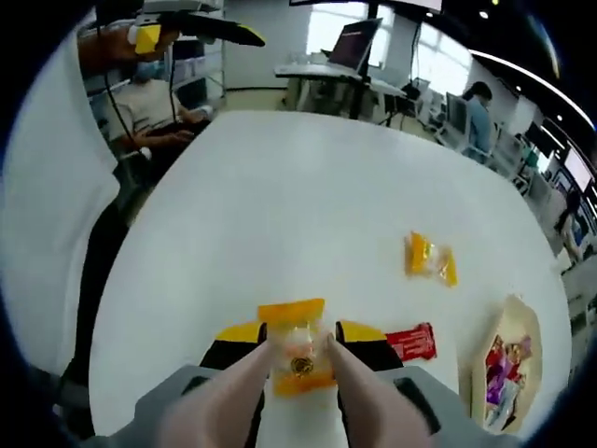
Depth reading at the spot at 451,283?
roughly 16.8 cm
Say the depth of the spot at 204,246.
roughly 17.8 cm
distance from camera to the spot at 165,254?
roughly 16.7 cm
Quick sanity check: the spot at 247,233 more than 10 cm out from the camera?
yes
Give the depth of the spot at 369,156 relative to the camera.
roughly 32.2 cm
What's the depth of the spot at 305,235 in this frame?
roughly 19.9 cm
